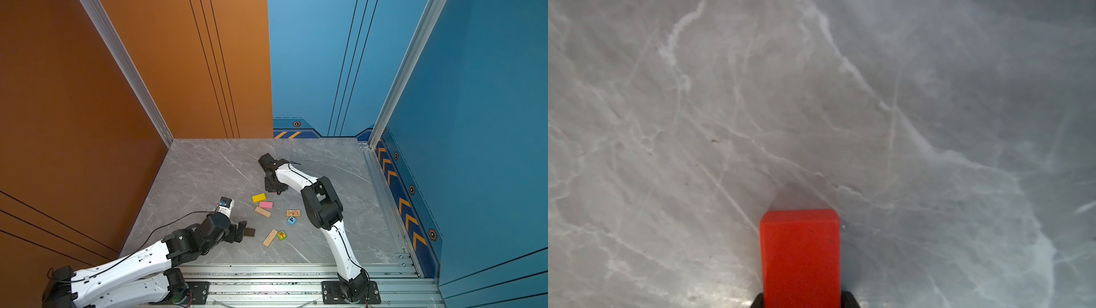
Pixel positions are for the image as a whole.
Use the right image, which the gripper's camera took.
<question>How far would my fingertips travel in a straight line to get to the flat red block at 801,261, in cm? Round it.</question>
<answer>3 cm.</answer>
